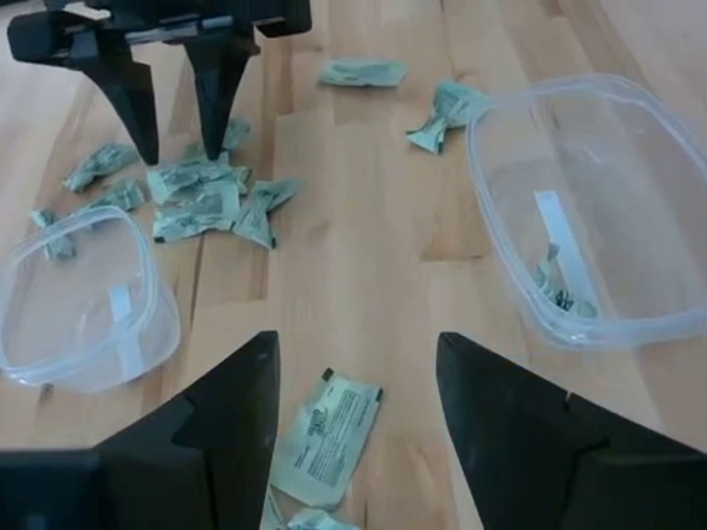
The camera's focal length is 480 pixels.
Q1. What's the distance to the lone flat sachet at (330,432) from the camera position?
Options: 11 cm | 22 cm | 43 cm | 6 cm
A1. 22 cm

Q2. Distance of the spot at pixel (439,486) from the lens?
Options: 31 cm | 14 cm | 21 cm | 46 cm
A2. 21 cm

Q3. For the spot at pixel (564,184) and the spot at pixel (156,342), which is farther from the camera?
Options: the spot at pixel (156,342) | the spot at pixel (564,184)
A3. the spot at pixel (564,184)

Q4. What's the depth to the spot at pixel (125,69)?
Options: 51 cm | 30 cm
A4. 30 cm

